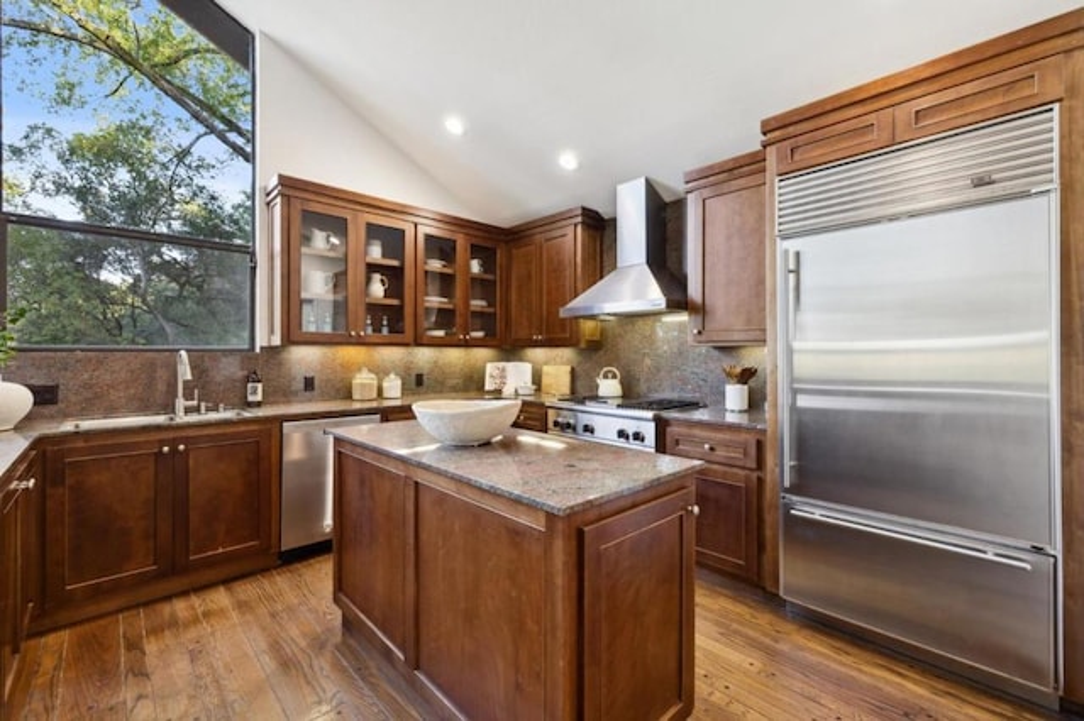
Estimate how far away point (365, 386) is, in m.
3.94
